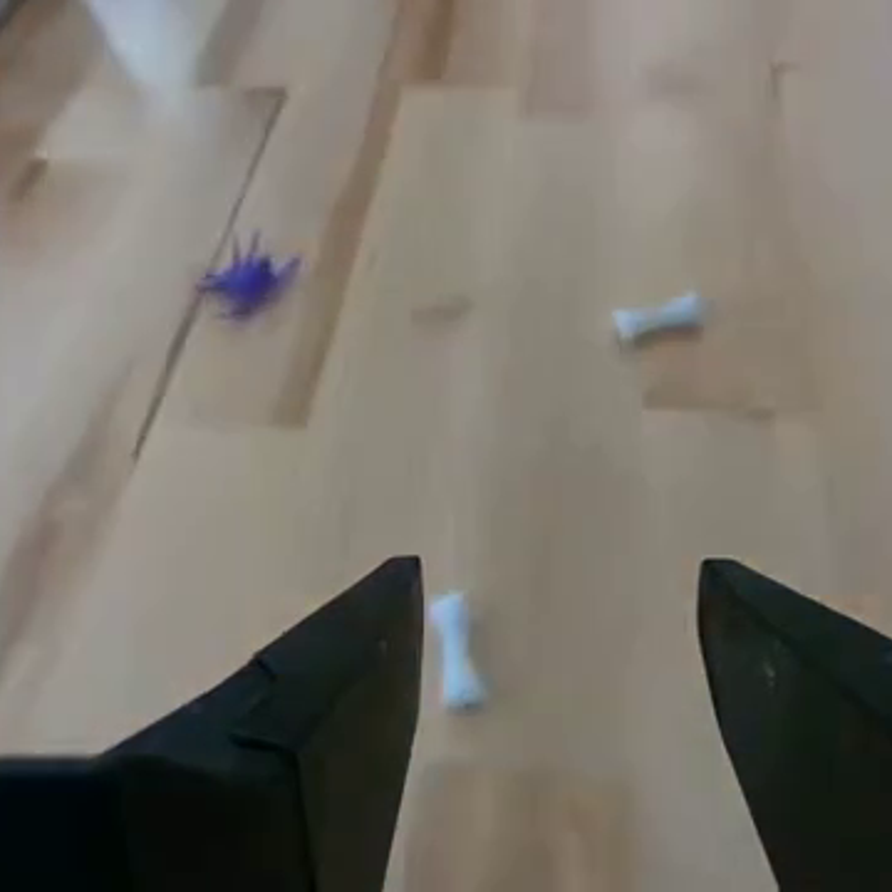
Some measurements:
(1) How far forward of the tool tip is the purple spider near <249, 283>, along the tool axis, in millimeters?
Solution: About 150 millimeters
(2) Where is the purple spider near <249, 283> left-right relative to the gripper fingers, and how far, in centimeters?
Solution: 8.4 centimeters to the left
